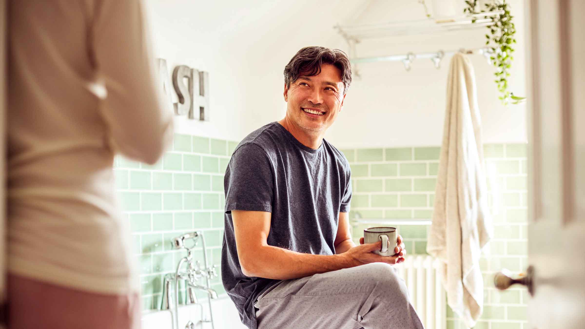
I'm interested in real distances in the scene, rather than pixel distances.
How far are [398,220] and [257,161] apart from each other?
209cm

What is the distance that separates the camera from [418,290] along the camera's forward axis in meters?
3.37

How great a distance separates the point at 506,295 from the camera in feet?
11.1

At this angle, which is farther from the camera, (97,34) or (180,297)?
(180,297)

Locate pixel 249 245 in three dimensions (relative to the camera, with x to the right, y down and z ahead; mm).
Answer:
(-121, 227, 1565)

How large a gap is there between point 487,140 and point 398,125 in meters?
0.56

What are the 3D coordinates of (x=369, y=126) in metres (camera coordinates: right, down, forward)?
(0.51, -0.25, 3.69)

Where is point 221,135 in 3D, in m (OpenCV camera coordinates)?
(-0.38, -0.16, 3.03)

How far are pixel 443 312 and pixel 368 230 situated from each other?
1996 mm

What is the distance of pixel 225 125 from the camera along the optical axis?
3.06 metres

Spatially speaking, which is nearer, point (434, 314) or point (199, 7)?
point (199, 7)

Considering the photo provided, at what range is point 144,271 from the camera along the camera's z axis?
96.3 inches

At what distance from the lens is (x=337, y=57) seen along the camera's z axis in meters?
1.94

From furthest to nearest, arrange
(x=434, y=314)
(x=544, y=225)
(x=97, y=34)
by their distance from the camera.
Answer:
(x=434, y=314)
(x=544, y=225)
(x=97, y=34)

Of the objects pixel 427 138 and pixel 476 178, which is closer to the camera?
pixel 476 178

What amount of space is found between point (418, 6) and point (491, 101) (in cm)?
79

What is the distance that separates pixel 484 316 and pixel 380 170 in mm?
1099

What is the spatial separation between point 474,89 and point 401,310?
1783mm

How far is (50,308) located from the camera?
68 cm

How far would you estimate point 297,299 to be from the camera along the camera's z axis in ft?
5.11

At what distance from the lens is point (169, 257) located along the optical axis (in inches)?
102

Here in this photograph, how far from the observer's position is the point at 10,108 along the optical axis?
2.32 feet

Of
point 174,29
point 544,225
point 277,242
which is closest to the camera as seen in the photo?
point 544,225
